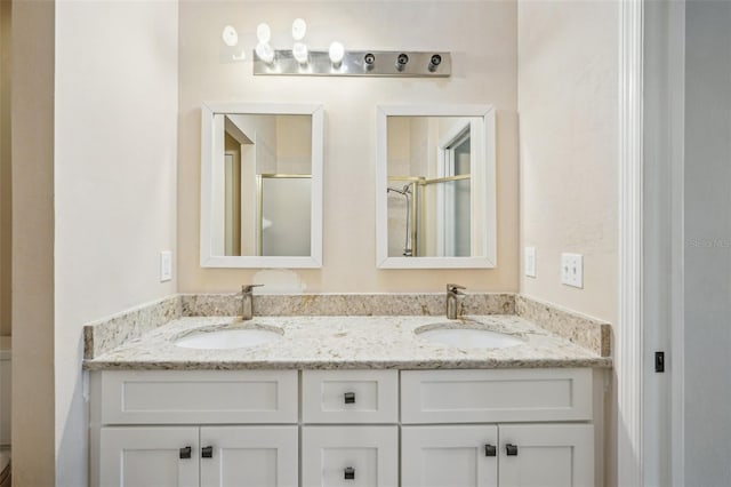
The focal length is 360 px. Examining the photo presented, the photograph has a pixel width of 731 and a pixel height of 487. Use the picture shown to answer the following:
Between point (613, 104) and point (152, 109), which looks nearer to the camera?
point (613, 104)

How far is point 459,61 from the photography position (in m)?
1.70

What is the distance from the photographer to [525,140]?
1623 millimetres

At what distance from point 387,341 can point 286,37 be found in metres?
1.46

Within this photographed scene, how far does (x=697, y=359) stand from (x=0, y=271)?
2254 millimetres

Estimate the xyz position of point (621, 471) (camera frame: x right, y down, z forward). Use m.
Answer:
(0.74, 0.66, 1.04)

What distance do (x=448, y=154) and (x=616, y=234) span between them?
819 mm

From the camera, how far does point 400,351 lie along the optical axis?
1.17m

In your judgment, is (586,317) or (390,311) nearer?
(586,317)

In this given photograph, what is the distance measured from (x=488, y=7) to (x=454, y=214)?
100 cm

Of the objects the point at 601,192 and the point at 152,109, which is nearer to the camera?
the point at 601,192

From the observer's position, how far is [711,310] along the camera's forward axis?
1.11 m

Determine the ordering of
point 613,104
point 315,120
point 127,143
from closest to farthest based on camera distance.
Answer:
point 613,104
point 127,143
point 315,120

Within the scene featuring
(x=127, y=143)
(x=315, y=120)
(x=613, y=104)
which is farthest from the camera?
(x=315, y=120)

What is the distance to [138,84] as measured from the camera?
136 cm

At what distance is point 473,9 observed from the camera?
1.71m

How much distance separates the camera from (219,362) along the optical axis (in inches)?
42.6

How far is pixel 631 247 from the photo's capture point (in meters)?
0.99

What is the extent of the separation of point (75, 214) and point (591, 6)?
5.68 ft

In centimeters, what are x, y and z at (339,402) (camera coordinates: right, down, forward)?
(-8, 49, 110)

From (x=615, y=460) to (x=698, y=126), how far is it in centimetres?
105

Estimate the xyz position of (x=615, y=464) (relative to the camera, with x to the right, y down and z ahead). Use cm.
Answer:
(74, 66, 107)

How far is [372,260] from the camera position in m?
1.69
